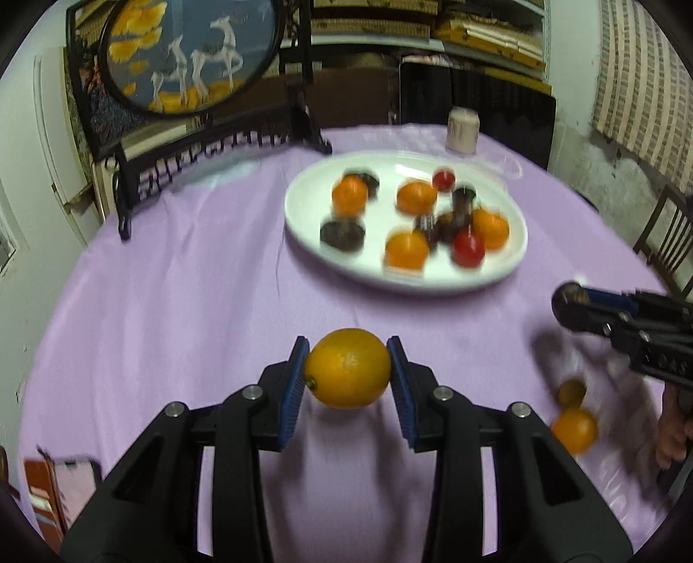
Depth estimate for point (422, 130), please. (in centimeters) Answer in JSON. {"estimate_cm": 56.3}
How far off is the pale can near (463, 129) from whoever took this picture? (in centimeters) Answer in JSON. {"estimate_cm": 41.9}
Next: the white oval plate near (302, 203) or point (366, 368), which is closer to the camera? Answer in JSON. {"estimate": "point (366, 368)"}
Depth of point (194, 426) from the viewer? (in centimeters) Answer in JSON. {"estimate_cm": 6.2}
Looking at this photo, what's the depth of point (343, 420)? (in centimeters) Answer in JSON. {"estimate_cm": 14.3}
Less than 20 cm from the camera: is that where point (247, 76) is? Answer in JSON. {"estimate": false}
